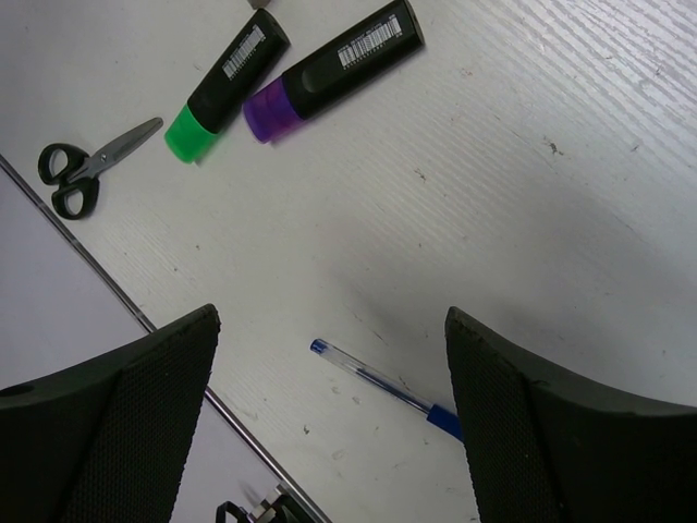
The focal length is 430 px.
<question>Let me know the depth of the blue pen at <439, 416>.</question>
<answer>24.7 cm</answer>
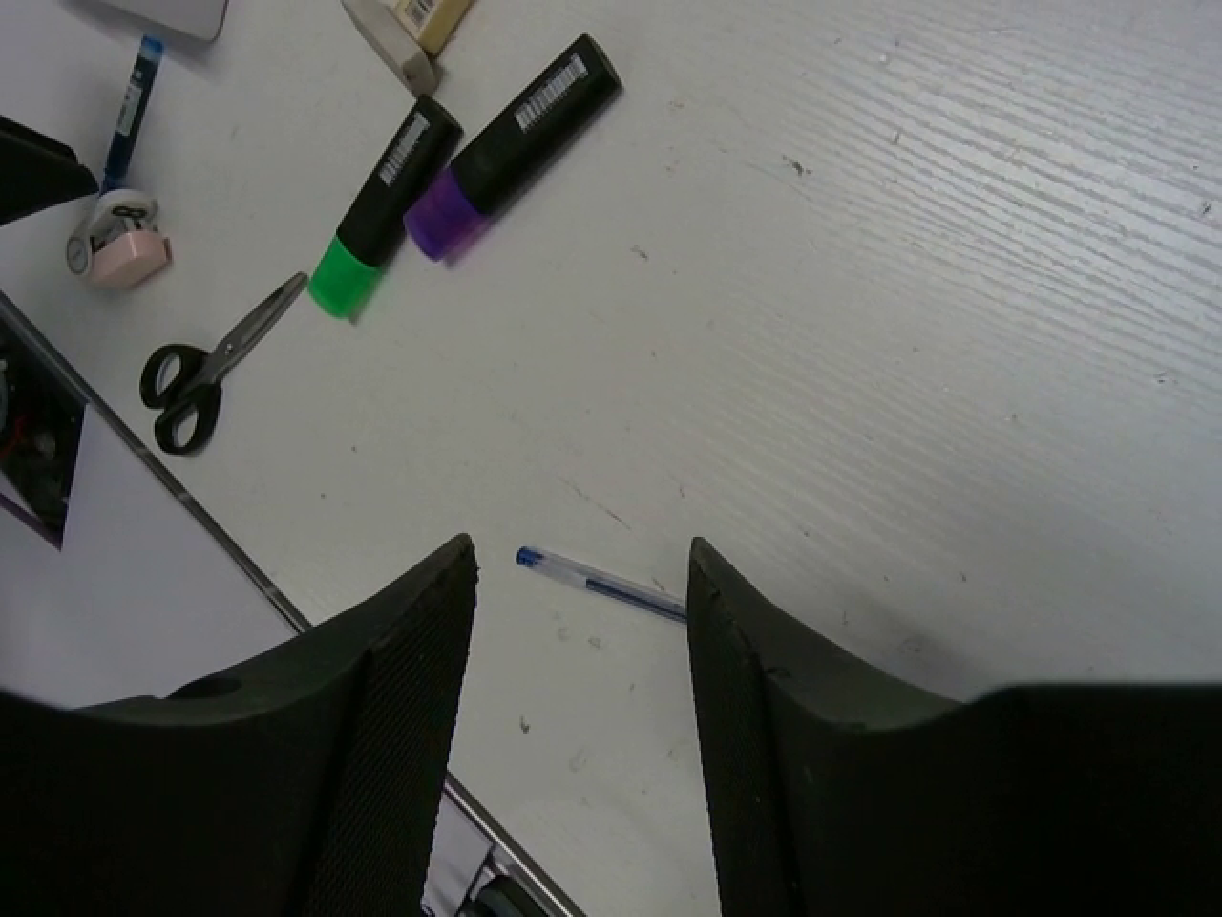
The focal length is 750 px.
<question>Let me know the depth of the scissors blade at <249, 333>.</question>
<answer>39.9 cm</answer>
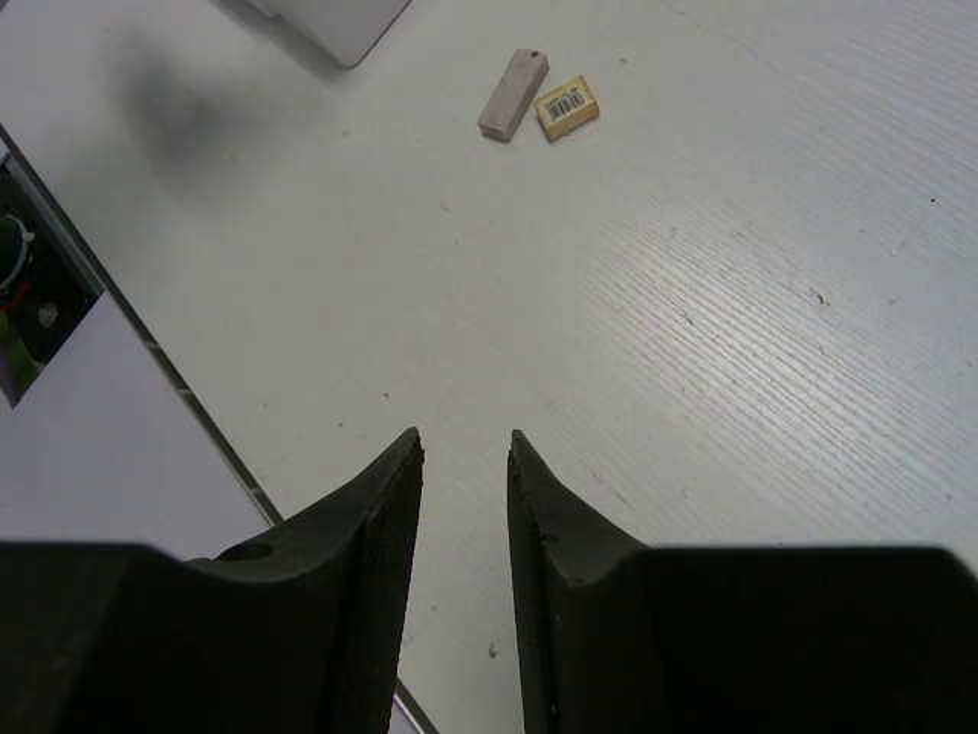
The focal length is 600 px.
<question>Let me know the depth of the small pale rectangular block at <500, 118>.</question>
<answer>35.9 cm</answer>
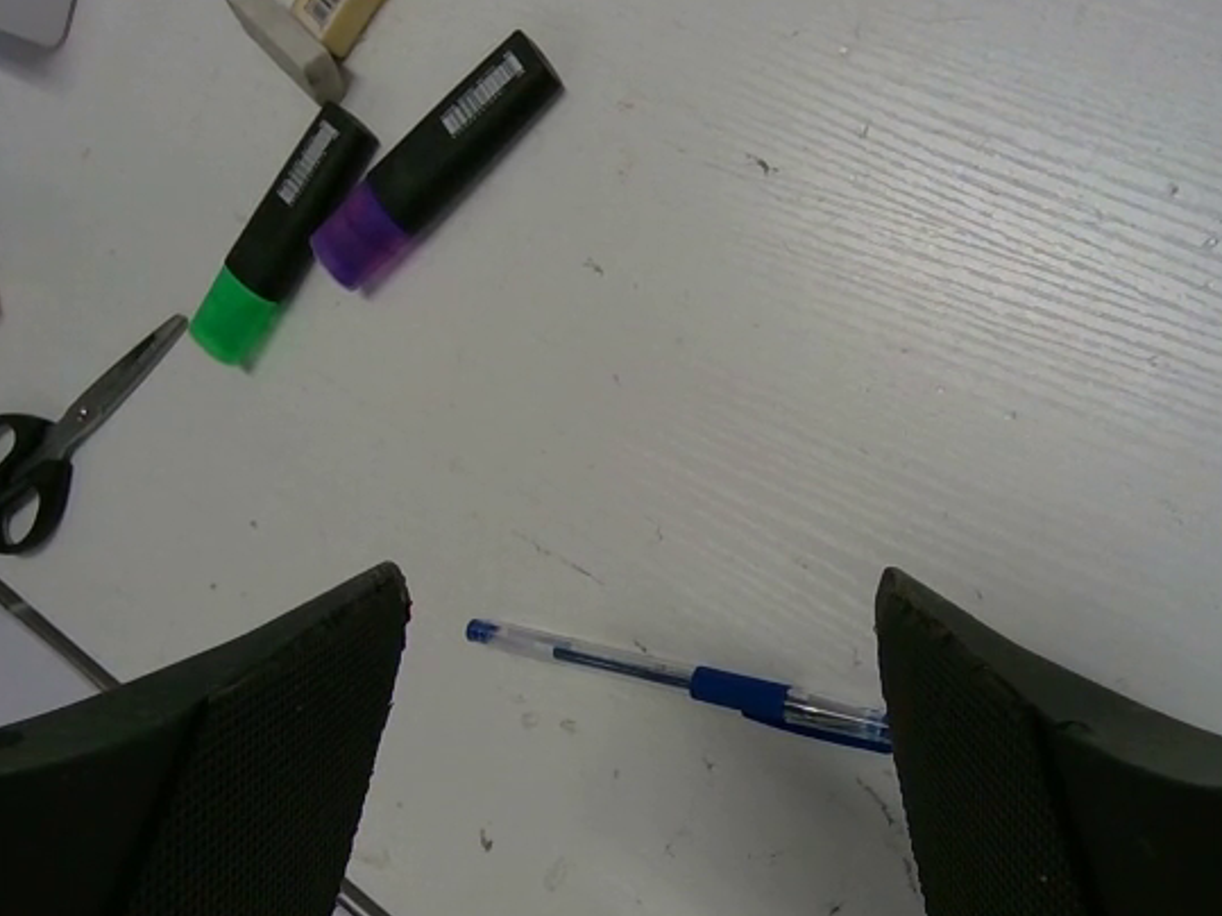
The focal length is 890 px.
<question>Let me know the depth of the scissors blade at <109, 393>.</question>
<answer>38.2 cm</answer>
